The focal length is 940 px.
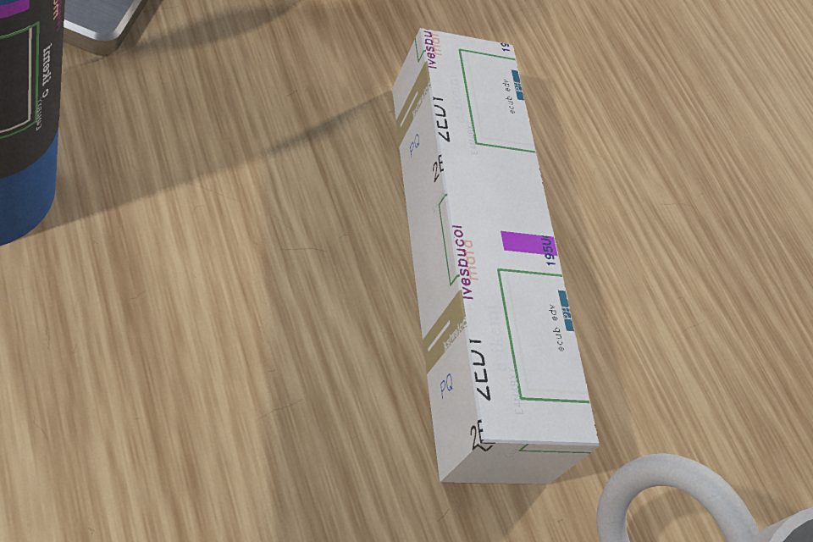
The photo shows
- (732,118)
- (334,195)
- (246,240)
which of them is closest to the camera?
(246,240)

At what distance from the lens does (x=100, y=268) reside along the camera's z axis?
0.343 meters

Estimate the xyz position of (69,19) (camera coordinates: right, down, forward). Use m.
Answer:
(-0.138, -0.103, 0.383)

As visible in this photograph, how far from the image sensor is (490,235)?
0.358 m

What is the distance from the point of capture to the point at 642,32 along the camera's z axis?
53.1 centimetres

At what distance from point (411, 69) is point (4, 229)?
0.602 feet

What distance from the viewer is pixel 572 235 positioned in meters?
0.430

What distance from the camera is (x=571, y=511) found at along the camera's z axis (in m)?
0.354

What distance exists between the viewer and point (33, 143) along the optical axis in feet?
0.989

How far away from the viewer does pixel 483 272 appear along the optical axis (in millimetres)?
348

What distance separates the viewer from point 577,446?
324 mm

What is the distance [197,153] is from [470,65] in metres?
0.122

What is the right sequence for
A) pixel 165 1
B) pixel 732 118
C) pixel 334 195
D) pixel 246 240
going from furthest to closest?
1. pixel 732 118
2. pixel 165 1
3. pixel 334 195
4. pixel 246 240

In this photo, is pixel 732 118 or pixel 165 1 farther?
pixel 732 118

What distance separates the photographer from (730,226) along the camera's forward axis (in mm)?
469

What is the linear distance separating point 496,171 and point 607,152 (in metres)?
0.112

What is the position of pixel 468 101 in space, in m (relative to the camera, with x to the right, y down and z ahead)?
(0.026, -0.071, 0.394)

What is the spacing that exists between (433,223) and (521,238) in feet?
0.117

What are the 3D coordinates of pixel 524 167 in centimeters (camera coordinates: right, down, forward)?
(4.8, -4.2, 38.4)

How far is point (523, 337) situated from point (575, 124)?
170 millimetres

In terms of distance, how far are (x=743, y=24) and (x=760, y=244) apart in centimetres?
17.1

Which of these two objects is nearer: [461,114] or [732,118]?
[461,114]
